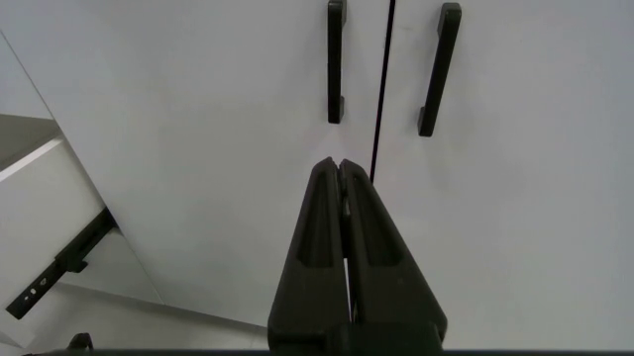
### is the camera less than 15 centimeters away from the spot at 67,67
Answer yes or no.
No

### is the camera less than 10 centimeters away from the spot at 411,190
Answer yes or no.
No

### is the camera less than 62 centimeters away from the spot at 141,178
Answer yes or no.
Yes

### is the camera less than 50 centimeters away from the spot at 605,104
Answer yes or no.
Yes

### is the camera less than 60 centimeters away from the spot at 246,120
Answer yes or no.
Yes

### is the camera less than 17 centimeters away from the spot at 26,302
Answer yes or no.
No

